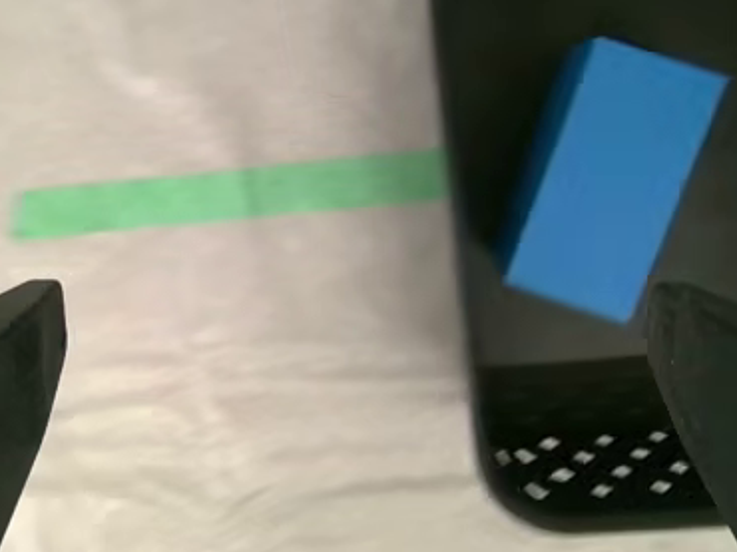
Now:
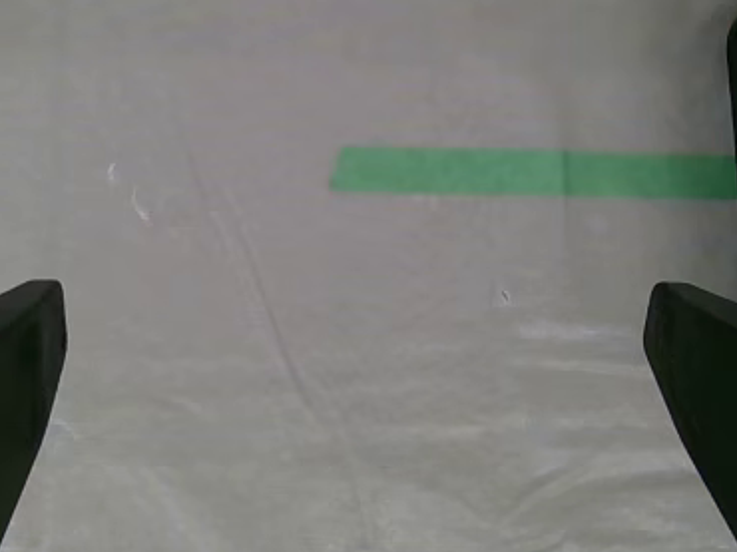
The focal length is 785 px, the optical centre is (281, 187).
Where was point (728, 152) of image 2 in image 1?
[433, 144]
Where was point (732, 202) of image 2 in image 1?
[440, 200]
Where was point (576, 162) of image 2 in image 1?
[262, 179]
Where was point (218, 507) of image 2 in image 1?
out of view
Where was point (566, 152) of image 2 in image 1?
[250, 170]
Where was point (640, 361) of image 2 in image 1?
[344, 379]
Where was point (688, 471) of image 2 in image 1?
[400, 479]
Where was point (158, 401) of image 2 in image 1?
out of view
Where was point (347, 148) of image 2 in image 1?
[23, 191]
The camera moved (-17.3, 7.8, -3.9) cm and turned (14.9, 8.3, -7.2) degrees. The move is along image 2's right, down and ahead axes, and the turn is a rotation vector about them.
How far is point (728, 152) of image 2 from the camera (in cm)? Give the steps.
Same point in image 1: (433, 144)
Lens distortion: small
With the camera's turn undone = (433, 144) rotated by (-14.9, -8.3, 7.2) degrees = (310, 362)
Shift in x = 310 − 728 = -418 px
Pixels from centre = 310 − 281 = 29 px
Depth = (focal length × move right − pixels from centre × move ahead) ÷ shift = (785 × (-17.3) − 29 × (-3.9)) ÷ (-418) = (-13580.5 − (-113.1)) ÷ (-418) = -13467.4 ÷ (-418) = 32.2 cm
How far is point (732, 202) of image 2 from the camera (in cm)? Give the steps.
Same point in image 1: (440, 200)
Lens distortion: small
With the camera's turn undone = (440, 200) rotated by (-14.9, -8.3, 7.2) degrees = (312, 421)
Shift in x = 312 − 732 = -420 px
Pixels from centre = 312 − 281 = 31 px
Depth = (focal length × move right − pixels from centre × move ahead) ÷ shift = (785 × (-17.3) − 31 × (-3.9)) ÷ (-420) = (-13580.5 − (-120.9)) ÷ (-420) = -13459.6 ÷ (-420) = 32.0 cm
